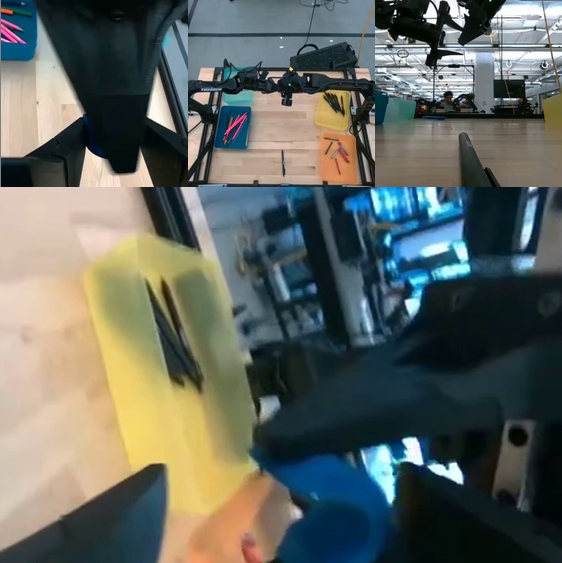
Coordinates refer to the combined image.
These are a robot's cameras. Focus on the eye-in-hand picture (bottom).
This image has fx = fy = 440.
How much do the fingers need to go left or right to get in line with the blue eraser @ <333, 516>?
Right 0.4 inches.
